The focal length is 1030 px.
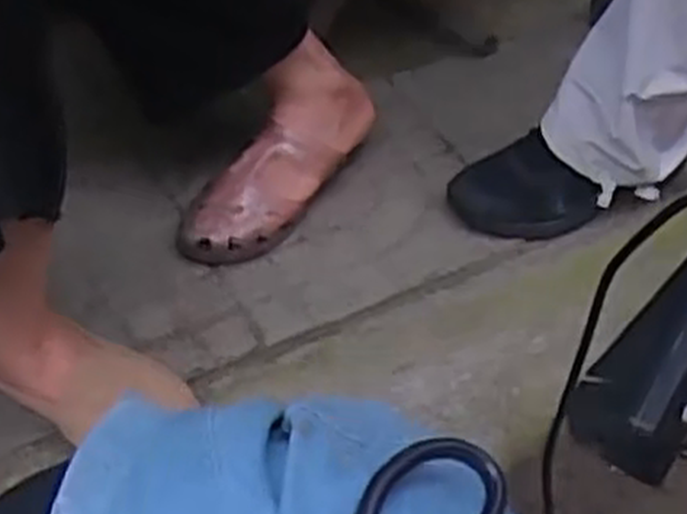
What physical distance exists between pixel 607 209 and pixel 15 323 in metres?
0.56

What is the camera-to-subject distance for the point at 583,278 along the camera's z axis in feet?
3.21

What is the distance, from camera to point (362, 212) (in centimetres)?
103.3

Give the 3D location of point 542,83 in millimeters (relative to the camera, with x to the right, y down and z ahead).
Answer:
(239, -209, 1225)

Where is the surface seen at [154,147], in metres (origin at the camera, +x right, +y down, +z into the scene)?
(-0.184, -0.107, 1.014)

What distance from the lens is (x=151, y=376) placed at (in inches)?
33.32

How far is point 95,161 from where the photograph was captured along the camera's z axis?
3.334 feet

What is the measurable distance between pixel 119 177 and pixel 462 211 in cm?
33.8

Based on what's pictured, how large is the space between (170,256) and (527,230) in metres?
0.34

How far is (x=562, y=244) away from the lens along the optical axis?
1004mm

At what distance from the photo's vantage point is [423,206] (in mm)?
1054

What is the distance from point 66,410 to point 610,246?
0.53 meters

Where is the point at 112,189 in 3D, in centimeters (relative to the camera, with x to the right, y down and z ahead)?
(-22.3, -6.5, 100.9)

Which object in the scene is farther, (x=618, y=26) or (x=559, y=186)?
(x=559, y=186)

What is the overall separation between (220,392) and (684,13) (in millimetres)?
498

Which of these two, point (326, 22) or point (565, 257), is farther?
point (326, 22)

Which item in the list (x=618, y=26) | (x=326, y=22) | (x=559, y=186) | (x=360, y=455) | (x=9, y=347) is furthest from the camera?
(x=326, y=22)

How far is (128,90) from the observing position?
3.148ft

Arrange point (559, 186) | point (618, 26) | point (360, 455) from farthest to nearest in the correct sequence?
point (559, 186)
point (618, 26)
point (360, 455)

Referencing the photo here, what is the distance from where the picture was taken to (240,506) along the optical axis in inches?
14.86

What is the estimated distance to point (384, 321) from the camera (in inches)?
36.74

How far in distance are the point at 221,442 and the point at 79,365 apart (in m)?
0.41
